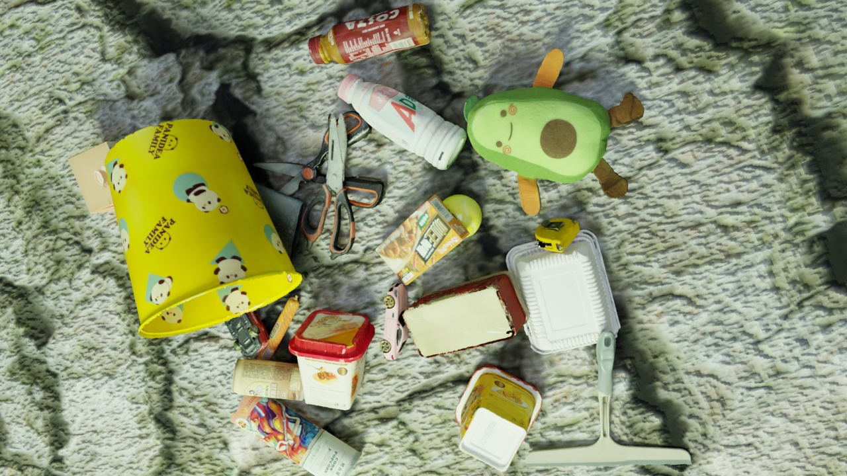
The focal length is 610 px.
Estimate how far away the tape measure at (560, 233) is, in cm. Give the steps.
Opposite edges: (535, 231), (579, 231)
Actual size ~ 6.4 cm
Size in pixels = 579 - 535 = 44 px
Distance = focal length * actual size / size in pixels = 610 * 6.4 / 44 = 88.7 cm
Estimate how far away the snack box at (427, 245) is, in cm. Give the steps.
Opposite edges: (391, 269), (453, 214)
Actual size ~ 12.2 cm
Size in pixels = sqrt((453 - 391)**2 + (269 - 214)**2) = 83 px
Distance = focal length * actual size / size in pixels = 610 * 12.2 / 83 = 89.7 cm
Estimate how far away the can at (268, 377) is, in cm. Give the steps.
Opposite edges: (233, 375), (301, 382)
Actual size ~ 11.1 cm
Size in pixels = sqrt((301 - 233)**2 + (382 - 375)**2) = 68 px
Distance = focal length * actual size / size in pixels = 610 * 11.1 / 68 = 99.6 cm
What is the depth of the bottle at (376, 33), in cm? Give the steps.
Opposite edges: (309, 52), (428, 21)
Actual size ~ 17.8 cm
Size in pixels = sqrt((428 - 309)**2 + (52 - 21)**2) = 123 px
Distance = focal length * actual size / size in pixels = 610 * 17.8 / 123 = 88.3 cm
